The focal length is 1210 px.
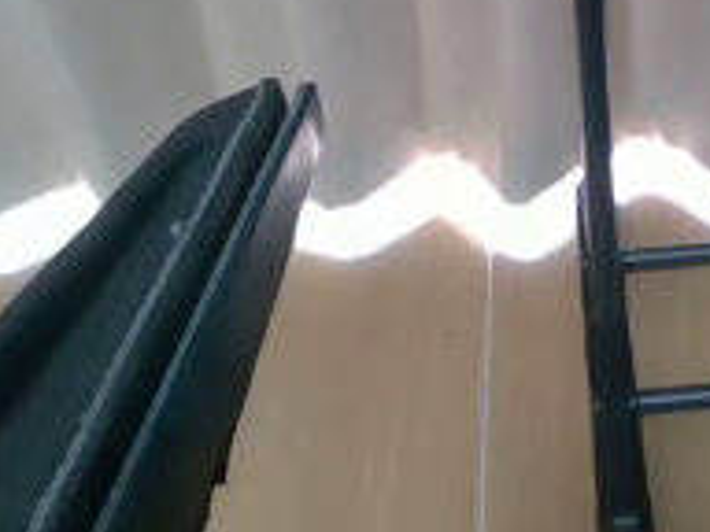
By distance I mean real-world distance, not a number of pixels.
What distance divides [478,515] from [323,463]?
139 mm

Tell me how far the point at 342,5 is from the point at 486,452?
39.3 cm

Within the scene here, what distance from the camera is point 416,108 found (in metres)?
1.132

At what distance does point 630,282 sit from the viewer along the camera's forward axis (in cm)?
107.5

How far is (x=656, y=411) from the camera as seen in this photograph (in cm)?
97.1

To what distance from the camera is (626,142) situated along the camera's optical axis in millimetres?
1133

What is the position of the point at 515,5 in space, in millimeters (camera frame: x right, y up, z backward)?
(132, 218, -999)

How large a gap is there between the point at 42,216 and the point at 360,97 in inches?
13.56

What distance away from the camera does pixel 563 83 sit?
41.96 inches

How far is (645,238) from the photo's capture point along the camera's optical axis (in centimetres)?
110.8

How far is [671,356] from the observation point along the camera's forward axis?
3.299ft

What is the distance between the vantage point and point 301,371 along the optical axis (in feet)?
3.587

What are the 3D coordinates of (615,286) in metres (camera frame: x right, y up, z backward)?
(0.210, -0.017, -0.973)

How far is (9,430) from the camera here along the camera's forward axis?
5.83 inches

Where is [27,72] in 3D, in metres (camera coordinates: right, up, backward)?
(-0.277, 0.174, -1.152)
